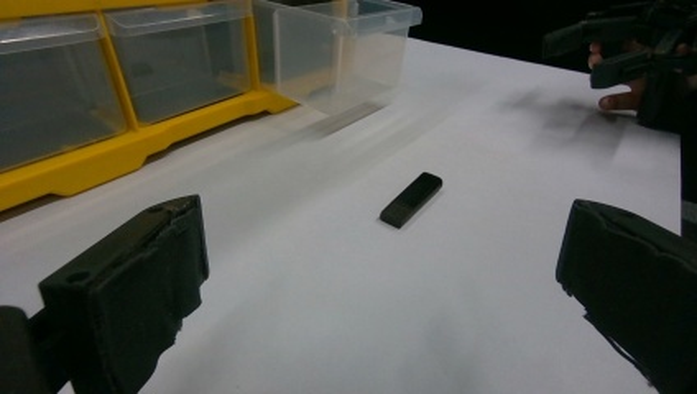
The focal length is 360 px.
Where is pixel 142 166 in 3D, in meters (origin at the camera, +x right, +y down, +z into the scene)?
(-0.160, -0.024, 0.275)

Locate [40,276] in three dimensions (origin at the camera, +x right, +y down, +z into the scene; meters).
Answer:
(-0.162, 0.042, 0.186)

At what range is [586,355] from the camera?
16.5 centimetres

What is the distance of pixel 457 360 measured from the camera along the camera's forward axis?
0.160 metres

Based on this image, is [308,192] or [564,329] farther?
[308,192]

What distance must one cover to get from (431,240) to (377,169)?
0.282ft

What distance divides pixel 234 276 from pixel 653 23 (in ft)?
1.403

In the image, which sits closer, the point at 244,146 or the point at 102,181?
the point at 102,181

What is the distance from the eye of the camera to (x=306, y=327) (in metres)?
0.170

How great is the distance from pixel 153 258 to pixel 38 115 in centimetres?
22.7

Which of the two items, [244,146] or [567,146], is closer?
[244,146]

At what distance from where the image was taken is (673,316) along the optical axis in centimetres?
6.4

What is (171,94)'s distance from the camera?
287 mm

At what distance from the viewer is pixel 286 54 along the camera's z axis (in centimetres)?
31.2

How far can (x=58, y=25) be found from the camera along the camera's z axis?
20.8 centimetres

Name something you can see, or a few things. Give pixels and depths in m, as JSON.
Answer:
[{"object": "bar", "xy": [411, 199], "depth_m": 0.248}]

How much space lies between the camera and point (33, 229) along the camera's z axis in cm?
21.4

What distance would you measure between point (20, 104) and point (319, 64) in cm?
19.9
